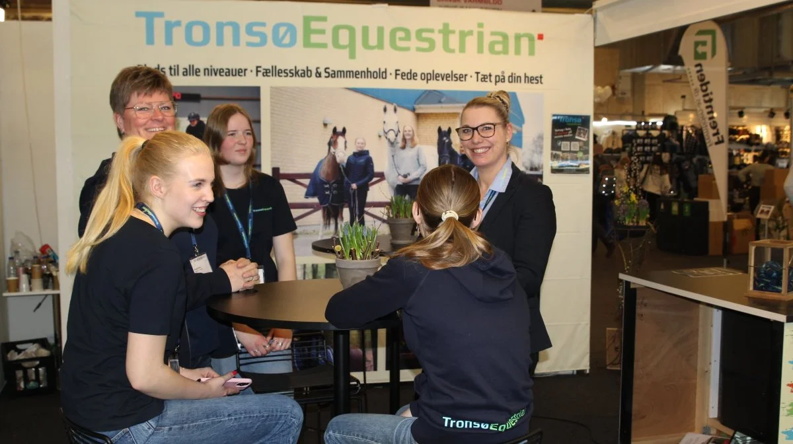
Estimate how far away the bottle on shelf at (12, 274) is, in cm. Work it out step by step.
Edge pixels: (12, 256), (12, 292)
Actual span ≈ 23.4 cm
Span in the image = 292 − 256 = 36 px
Focal length ≈ 680 px
Distance = focal length × actual span ÷ span in the image = 680 × 23.4 ÷ 36 = 442.0 cm
